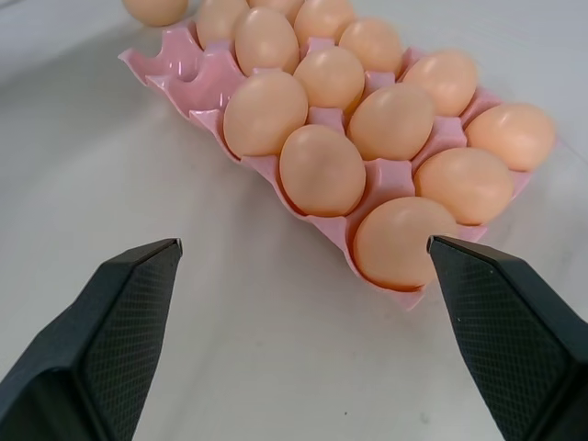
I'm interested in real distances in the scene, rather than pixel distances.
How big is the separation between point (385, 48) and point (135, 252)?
0.180 metres

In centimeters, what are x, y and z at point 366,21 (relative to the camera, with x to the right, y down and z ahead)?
(4.3, -11.2, 20.3)

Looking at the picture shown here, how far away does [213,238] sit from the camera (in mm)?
180

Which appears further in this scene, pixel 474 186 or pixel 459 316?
pixel 474 186

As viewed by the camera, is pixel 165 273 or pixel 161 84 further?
pixel 161 84

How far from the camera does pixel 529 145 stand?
0.167 m

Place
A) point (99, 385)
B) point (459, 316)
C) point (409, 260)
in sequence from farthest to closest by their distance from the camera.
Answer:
point (409, 260) → point (459, 316) → point (99, 385)

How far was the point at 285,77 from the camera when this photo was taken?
0.564 feet

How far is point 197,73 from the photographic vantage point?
0.723ft

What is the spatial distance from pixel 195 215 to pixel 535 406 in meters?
0.158

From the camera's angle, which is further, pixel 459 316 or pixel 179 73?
pixel 179 73

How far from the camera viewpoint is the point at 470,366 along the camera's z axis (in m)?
0.080

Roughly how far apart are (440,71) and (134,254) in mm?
177

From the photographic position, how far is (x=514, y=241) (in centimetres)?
18.1

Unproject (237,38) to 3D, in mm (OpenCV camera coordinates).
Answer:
(-30, -106, 209)

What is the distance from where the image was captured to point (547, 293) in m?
0.065

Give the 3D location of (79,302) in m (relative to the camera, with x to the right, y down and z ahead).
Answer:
(-0.037, 0.015, 0.063)

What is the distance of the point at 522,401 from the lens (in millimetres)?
64

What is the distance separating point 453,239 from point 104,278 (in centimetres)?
8.5

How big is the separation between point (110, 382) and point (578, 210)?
0.224m

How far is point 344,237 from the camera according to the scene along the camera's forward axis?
0.149 metres

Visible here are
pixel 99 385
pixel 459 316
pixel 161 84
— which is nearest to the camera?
pixel 99 385

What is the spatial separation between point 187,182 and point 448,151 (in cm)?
13.2
